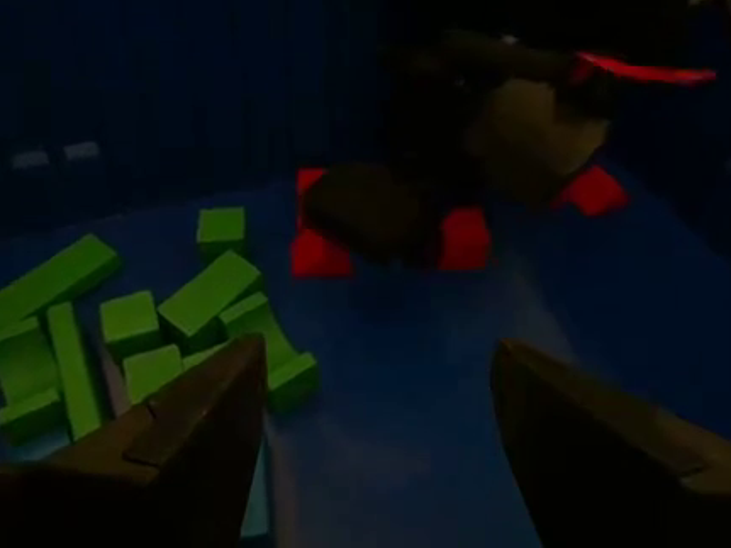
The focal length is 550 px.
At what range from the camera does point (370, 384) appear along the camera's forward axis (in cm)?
32.2

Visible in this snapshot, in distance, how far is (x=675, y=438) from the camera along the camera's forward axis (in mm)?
69

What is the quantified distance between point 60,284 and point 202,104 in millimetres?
147

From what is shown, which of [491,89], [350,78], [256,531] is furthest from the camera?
[350,78]

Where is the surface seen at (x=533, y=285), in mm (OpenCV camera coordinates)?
(111, 8, 379)

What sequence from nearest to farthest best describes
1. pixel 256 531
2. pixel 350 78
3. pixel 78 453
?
1. pixel 78 453
2. pixel 256 531
3. pixel 350 78

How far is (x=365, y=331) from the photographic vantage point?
1.135 ft

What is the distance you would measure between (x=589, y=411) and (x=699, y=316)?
343mm

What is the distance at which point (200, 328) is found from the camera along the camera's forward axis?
0.30m

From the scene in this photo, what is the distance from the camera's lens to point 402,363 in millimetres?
333

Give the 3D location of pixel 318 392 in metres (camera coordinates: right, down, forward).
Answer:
(-0.028, 0.068, 0.315)

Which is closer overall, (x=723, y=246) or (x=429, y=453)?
(x=429, y=453)

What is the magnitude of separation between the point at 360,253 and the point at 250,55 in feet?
0.50

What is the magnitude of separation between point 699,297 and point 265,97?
316 millimetres

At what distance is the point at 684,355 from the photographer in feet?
1.14

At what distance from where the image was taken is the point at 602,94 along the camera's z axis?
27.1 cm

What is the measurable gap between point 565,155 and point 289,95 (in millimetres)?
189

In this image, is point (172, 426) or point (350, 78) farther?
point (350, 78)

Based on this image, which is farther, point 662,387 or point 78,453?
point 662,387

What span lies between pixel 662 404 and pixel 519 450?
27.3 centimetres

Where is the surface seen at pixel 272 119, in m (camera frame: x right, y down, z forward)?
(-0.066, -0.109, 0.381)

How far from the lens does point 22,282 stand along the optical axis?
32.1cm

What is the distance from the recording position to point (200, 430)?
0.07 metres
